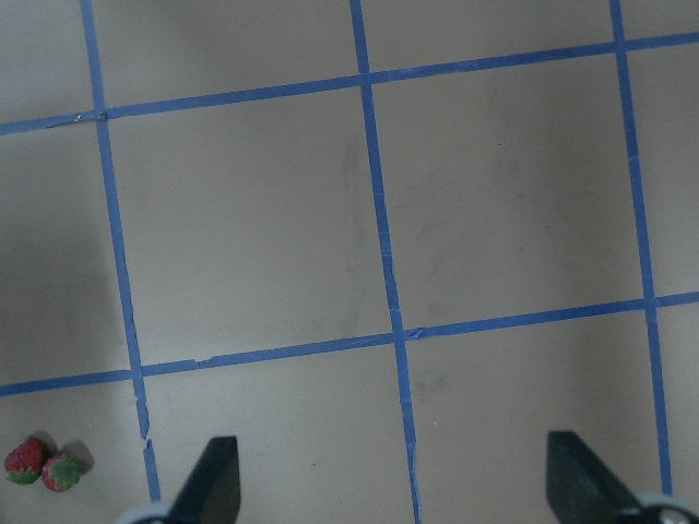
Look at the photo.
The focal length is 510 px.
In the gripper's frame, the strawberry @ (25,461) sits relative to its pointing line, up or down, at 6 inches down.
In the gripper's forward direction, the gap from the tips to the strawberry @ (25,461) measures 11 inches.
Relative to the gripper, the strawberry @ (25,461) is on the left.
